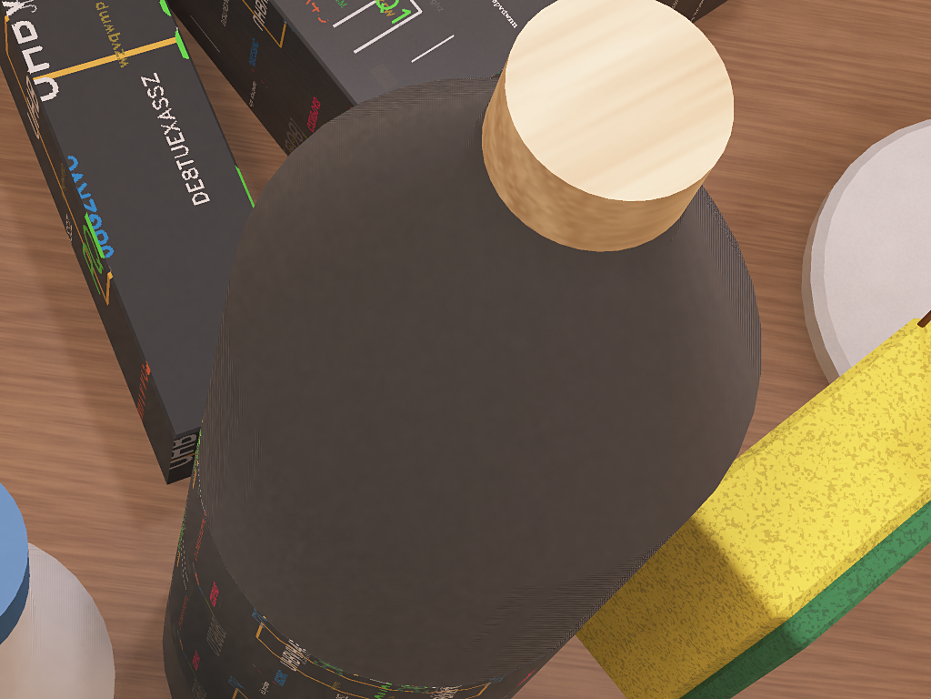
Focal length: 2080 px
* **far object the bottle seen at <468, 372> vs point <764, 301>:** point <764, 301>
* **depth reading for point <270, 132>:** 598 mm
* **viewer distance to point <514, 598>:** 330 mm
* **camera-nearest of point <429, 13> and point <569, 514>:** point <569, 514>
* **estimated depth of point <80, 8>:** 558 mm
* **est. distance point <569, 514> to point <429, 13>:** 265 mm
